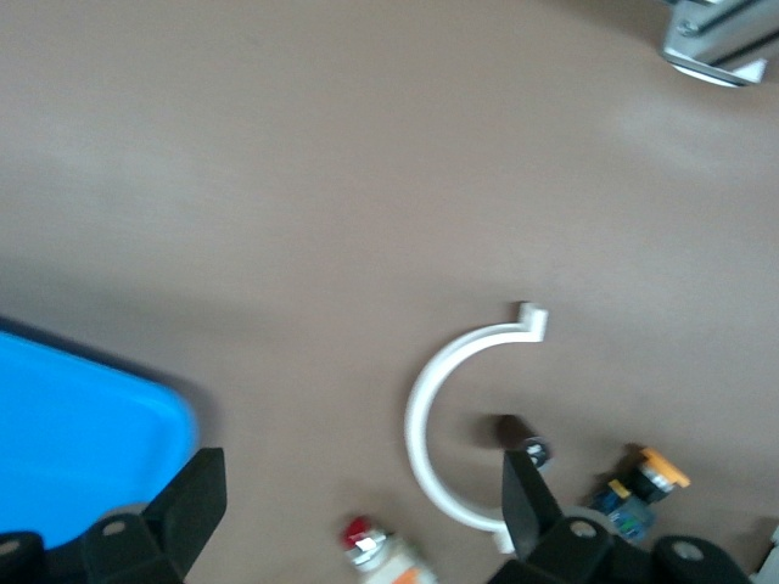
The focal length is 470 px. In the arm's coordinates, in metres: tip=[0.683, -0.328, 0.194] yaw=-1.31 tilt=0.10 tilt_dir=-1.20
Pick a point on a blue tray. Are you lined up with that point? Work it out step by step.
Blue tray: at (95, 437)
Going straight down, the gripper lands at: (354, 357)
Gap right in the picture ≈ -0.197 m
Gap up in the picture ≈ -0.054 m
Picture right, in the arm's axes = (cos(yaw), sin(yaw)) = (cos(-1.31), sin(-1.31)) = (0.258, -0.966)
Picture up, in the arm's axes = (-sin(yaw), cos(yaw)) = (0.966, 0.258)
Move = gap right × picture right + gap up × picture up = -0.197 × (0.258, -0.966) + (-0.054) × (0.966, 0.258) = (-0.103, 0.176) m
Goal = tip + move = (0.683, -0.328) + (-0.103, 0.176) = (0.580, -0.152) m
Distance to move = √((-0.103)² + 0.176²) = 0.204 m
Lined up (within 0.02 m)? 0.204 ≥ 0.02, so no
